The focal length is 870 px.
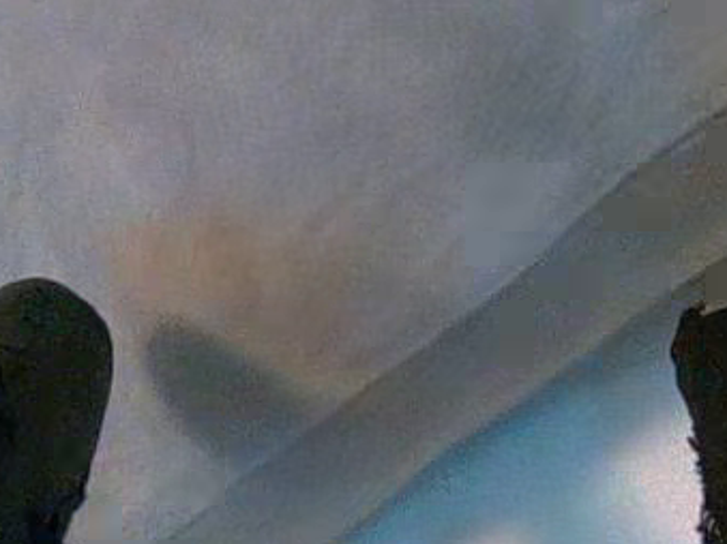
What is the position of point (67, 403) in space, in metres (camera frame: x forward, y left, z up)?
(0.085, 0.029, -0.013)

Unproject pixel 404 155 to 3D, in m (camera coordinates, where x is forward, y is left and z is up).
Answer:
(0.106, -0.005, 0.014)

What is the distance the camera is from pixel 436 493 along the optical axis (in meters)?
0.198

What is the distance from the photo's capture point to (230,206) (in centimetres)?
11.3

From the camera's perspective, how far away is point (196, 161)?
11.7 cm

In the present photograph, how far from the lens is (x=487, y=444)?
194 millimetres

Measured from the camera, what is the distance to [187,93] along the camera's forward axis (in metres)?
0.123

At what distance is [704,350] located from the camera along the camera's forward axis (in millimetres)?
101

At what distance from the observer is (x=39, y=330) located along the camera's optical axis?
0.282 feet

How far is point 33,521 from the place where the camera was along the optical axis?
75 mm

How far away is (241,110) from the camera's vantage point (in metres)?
0.112

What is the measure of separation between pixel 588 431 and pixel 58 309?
123 mm

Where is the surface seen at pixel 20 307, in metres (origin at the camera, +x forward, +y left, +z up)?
(0.088, 0.035, -0.004)
